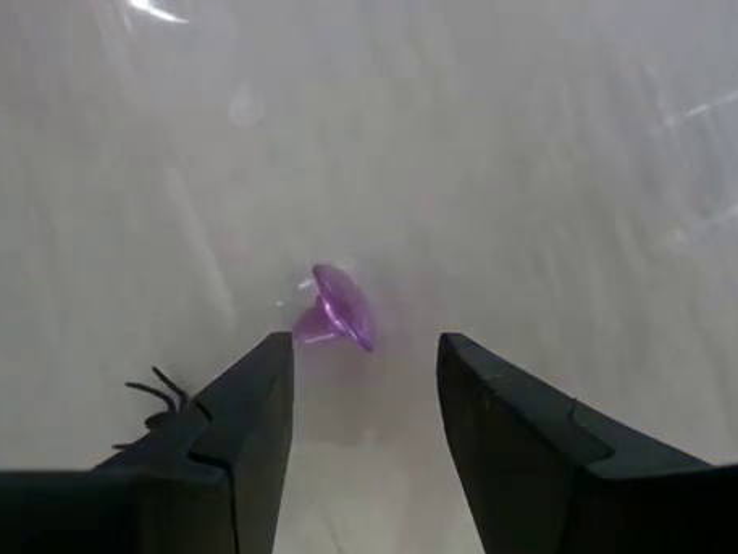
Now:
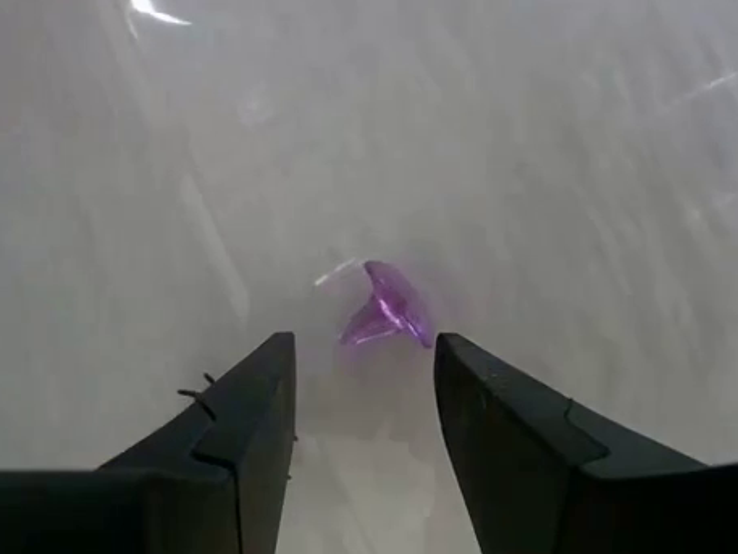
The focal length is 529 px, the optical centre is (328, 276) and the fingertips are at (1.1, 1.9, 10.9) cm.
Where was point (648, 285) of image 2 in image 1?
[582, 301]
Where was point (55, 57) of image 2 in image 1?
[46, 49]
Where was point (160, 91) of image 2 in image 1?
[149, 89]
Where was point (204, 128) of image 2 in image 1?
[187, 128]
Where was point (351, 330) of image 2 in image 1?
[298, 331]
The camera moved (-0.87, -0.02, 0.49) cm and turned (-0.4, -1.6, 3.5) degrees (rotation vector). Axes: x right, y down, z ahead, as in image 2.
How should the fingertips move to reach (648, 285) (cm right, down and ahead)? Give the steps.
Match in image 1: (582, 301)
Lens distortion: small
Corrected for the turn = (582, 301) rotated by (0.4, 1.6, -3.5) degrees = (601, 281)
Parallax in x = 601 − 648 = -47 px
Pixels from centre = 601 − 328 = 273 px
Depth = (focal length × move right − pixels from centre × move ahead) / parallax = (529 × (-0.87) − 273 × 0.49) / (-47) = (-460.23 − 133.77) / (-47) = -594 / (-47) = 12.6 cm
Right of the camera = (x − centre x) × depth / focal length = (648 − 328) × 12.6 / 529 = 7.6 cm
Down from the camera = (y − centre y) × depth / focal length = (285 − 276) × 12.6 / 529 = 0.2 cm
Offset = (right, down, depth) − fingertips = (7.6, 0.2, 12.6) − (1.1, 1.9, 10.9) = (6.5, -1.7, 1.7) cm
Would closing now pinch that exact spot? no
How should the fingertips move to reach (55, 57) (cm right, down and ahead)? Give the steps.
Match in image 1: (46, 49)
Lens distortion: small
Corrected for the turn = (46, 49) rotated by (0.4, 1.6, -3.5) degrees = (51, 65)
Parallax in y = 65 − 57 = 8 px, too small to triangulate
Depth ≈ 14.9 cm
Right of the camera ≈ -7.8 cm
Down from the camera ≈ -6.3 cm
Offset = (right, down, depth) − fingertips = (-7.8, -6.3, 14.9) − (1.1, 1.9, 10.9) = (-8.9, -8.2, 4.0) cm
Would closing now pinch that exact spot? no
